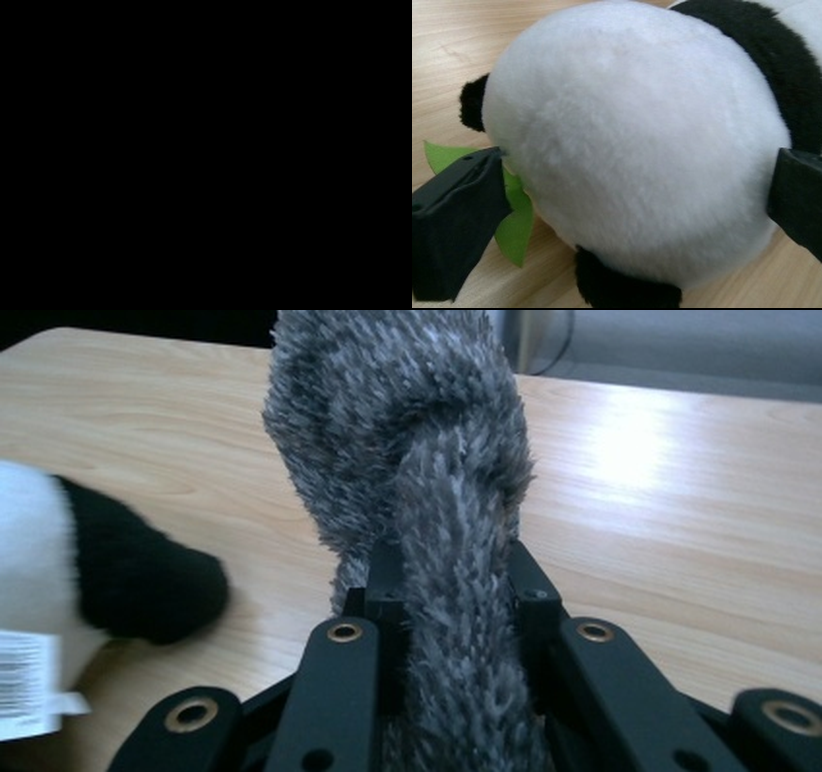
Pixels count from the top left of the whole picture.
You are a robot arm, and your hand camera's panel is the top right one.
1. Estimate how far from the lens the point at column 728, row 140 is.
Roughly 82 mm.
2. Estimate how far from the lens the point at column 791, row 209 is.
Roughly 77 mm.
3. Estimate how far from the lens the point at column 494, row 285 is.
Roughly 135 mm.
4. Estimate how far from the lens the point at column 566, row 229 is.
Roughly 93 mm.
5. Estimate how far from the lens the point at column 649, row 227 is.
Roughly 82 mm.
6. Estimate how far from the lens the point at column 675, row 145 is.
Roughly 79 mm.
